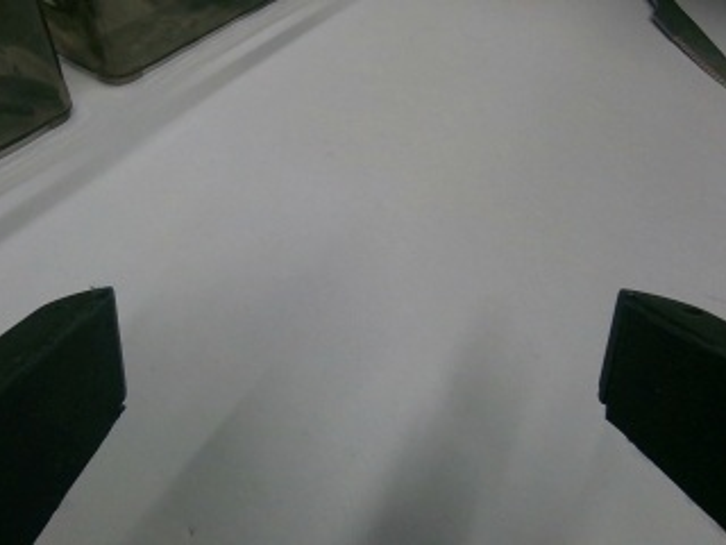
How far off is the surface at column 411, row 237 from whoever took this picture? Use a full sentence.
From where the picture was taken, the surface at column 411, row 237 is about 6.7 inches away.
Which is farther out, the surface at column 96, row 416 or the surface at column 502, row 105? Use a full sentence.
As for the surface at column 96, row 416 and the surface at column 502, row 105, the farther away is the surface at column 502, row 105.
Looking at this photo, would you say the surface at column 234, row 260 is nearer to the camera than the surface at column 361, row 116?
Yes
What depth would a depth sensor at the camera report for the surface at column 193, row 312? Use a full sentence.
Relative to the camera, the surface at column 193, row 312 sits at a depth of 5.5 inches.
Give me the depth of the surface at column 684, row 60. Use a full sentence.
The surface at column 684, row 60 sits 11.1 inches from the camera.
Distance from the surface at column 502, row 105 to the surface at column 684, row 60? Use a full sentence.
A straight line from the surface at column 684, row 60 to the surface at column 502, row 105 would be 5.0 inches long.
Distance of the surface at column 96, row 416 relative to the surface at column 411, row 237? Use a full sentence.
Going straight from the surface at column 411, row 237 to the surface at column 96, row 416 covers 4.6 inches.
